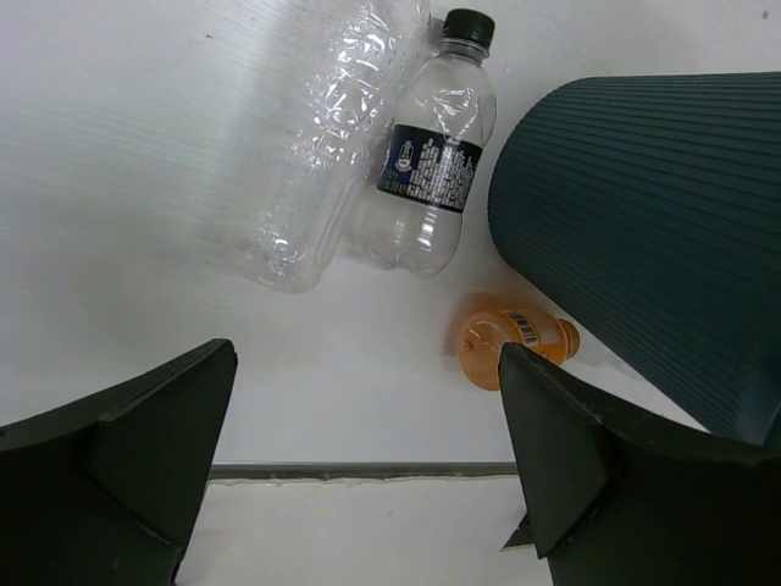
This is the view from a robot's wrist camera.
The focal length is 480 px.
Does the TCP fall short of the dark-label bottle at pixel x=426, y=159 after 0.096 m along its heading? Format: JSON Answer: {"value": true}
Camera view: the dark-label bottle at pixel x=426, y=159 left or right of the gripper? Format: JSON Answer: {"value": "right"}
